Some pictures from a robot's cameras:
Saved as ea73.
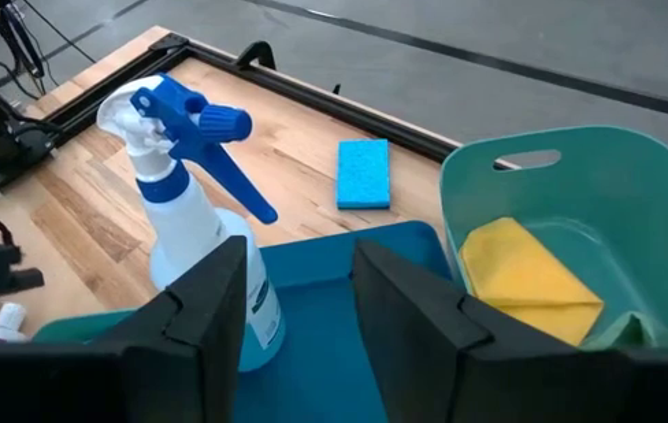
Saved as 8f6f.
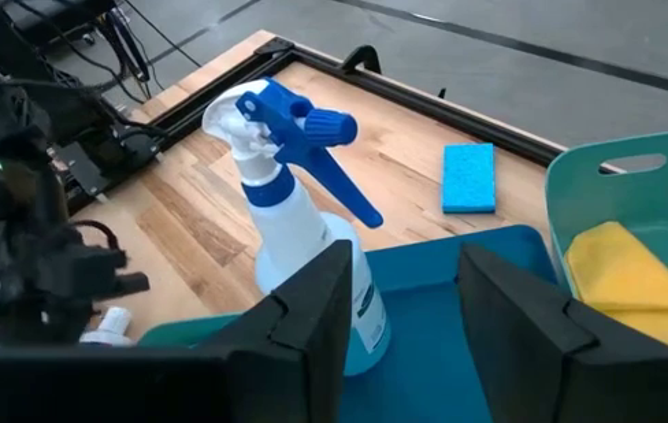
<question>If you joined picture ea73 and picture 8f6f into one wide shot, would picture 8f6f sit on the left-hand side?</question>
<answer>yes</answer>
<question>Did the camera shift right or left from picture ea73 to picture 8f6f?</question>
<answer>left</answer>
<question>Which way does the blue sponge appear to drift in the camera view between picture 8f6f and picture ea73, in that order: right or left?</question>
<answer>left</answer>
